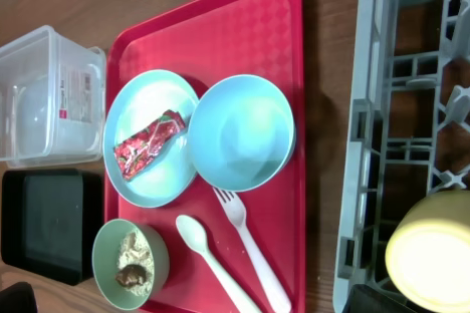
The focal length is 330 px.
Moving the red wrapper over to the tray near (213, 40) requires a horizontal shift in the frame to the right.
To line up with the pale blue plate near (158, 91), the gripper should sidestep left.
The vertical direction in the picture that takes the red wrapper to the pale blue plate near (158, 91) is up.
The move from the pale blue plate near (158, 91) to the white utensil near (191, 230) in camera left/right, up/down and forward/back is 46 mm right, 184 mm down and 44 mm back.
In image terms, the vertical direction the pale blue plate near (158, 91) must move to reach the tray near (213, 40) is up.
